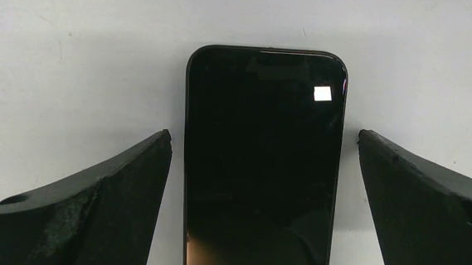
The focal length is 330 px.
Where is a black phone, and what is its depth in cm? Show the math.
Location: (264, 171)
Opposite edges: (184, 169), (338, 173)
Size in pixels = √((338 − 184)² + (173 − 169)²) = 154 px
True size ≈ 7.2 cm
Depth = focal length × true size / size in pixels = 330 × 7.2 / 154 = 15.4 cm
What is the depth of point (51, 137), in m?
0.156
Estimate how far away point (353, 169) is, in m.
0.156
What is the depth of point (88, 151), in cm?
15.7
